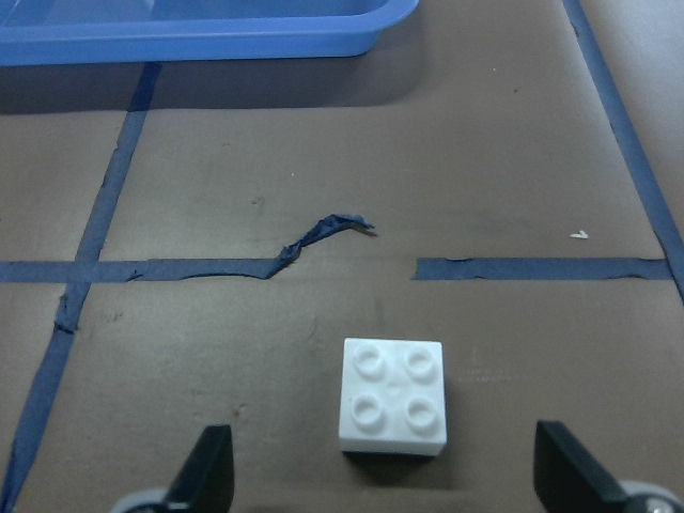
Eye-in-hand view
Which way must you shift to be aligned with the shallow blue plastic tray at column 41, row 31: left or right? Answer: Left
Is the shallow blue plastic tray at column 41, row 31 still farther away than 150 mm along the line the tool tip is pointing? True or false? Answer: False
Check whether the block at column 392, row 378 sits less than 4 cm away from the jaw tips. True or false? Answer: True
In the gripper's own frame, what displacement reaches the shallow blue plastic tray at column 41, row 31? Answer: 159 mm left / 160 mm up / 93 mm forward
